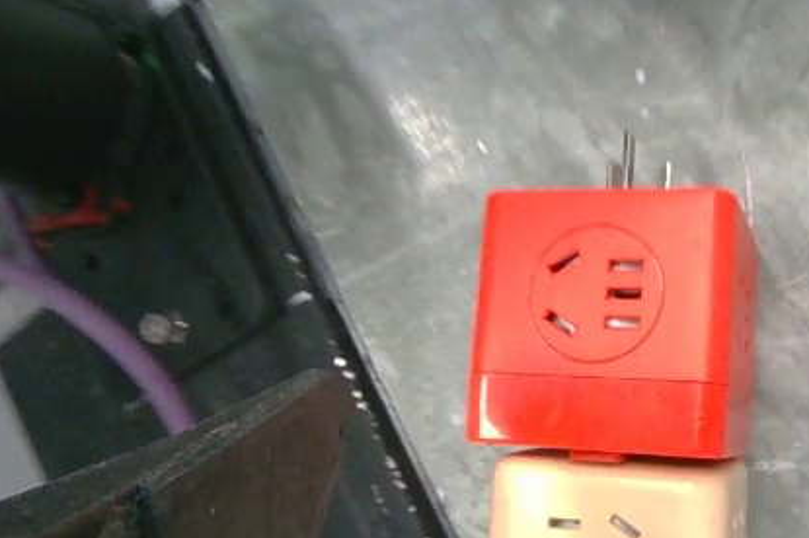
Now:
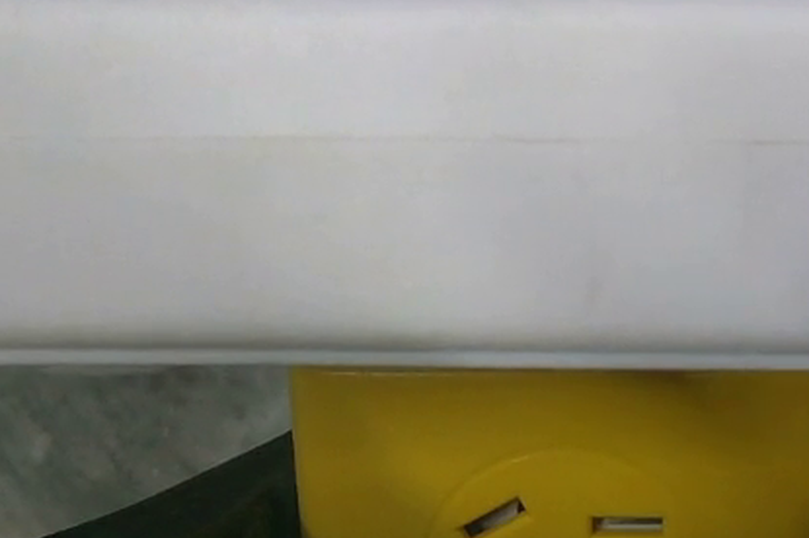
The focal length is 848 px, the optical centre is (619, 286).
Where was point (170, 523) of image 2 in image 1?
on the gripper
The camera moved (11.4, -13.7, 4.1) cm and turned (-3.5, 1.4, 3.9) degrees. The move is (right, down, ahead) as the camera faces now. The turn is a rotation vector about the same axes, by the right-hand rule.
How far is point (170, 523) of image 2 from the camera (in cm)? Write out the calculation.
In image 1: it moves with the camera, so can't triangulate
Estimated depth: about 8.1 cm
